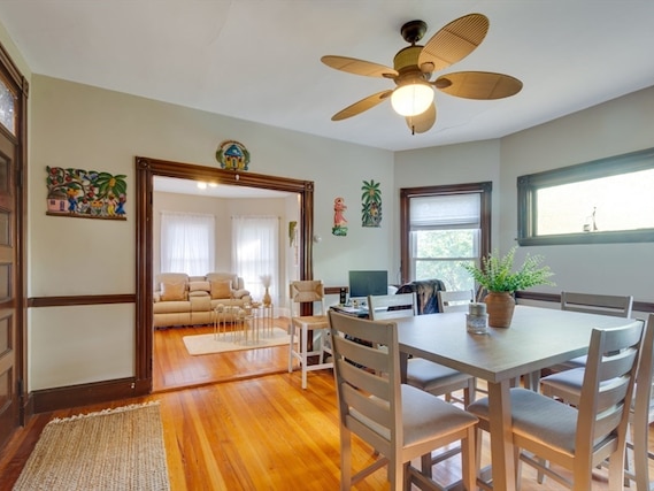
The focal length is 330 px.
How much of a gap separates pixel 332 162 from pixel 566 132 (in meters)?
2.47

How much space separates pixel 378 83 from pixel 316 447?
273 centimetres

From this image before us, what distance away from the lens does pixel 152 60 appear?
7.95 ft

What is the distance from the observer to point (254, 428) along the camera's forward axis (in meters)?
2.42

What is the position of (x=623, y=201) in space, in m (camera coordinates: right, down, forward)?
(2.69, -0.40, 2.95)

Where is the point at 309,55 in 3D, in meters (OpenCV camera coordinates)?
(-0.12, -1.34, 2.32)

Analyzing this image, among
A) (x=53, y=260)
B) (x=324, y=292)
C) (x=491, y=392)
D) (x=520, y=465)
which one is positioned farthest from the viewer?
(x=324, y=292)

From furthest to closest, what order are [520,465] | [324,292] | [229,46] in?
[324,292]
[229,46]
[520,465]

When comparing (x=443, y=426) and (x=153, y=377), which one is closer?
(x=443, y=426)

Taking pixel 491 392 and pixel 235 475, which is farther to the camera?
pixel 235 475

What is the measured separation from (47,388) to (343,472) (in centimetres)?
257

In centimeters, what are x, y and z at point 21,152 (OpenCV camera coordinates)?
(-226, -69, 246)

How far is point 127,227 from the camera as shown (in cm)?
295

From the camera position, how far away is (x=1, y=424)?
2.12 metres

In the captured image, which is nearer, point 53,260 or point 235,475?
point 235,475

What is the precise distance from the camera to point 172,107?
314 cm

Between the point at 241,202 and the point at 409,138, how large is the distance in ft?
14.5

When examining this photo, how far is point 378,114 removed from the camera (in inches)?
129

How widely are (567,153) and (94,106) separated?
4450 millimetres

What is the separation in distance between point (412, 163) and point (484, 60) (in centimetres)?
205

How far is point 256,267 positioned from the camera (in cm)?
720

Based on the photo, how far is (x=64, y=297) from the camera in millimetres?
2721

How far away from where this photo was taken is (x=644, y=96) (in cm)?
276
